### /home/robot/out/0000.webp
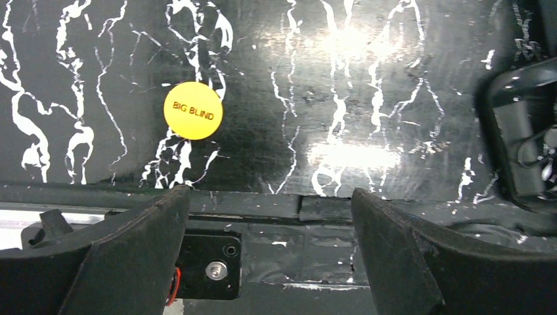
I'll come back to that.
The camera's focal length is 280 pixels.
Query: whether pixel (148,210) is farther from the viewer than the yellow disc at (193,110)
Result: no
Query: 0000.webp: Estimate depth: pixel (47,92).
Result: 23.1 cm
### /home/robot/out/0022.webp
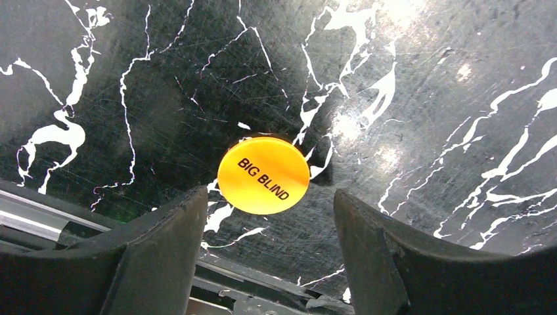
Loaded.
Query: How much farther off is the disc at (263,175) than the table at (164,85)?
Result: 2.4 cm
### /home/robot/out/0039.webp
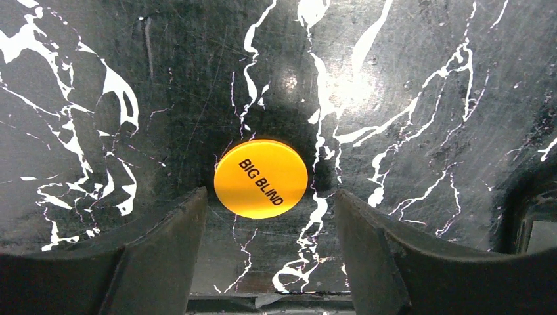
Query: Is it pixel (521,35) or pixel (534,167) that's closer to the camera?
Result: pixel (521,35)
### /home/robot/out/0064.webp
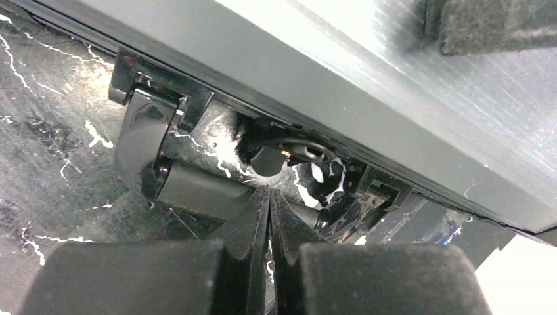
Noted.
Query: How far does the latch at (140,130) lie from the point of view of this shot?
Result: 11.7 cm
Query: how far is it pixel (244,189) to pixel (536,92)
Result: 12.5 cm
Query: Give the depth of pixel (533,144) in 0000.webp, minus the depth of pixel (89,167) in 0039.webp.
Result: 10.4 cm
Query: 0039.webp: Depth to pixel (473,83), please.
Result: 13.4 cm
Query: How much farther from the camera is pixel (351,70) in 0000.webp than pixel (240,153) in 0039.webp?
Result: 10.4 cm
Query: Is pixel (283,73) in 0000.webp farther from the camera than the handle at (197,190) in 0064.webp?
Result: yes
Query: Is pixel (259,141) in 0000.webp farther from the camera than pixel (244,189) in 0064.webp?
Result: yes
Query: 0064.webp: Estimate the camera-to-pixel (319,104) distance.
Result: 7.6 cm
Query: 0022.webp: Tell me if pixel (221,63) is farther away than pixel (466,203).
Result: no
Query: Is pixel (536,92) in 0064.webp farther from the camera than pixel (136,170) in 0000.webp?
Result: no
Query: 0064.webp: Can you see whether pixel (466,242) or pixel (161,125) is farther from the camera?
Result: pixel (466,242)
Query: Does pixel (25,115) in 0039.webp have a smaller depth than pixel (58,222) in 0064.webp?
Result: yes
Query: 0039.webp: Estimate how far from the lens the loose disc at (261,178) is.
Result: 14.2 cm
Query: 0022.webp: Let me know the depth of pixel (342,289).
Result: 21.1 cm
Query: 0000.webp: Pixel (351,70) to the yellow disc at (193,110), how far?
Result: 13.6 cm
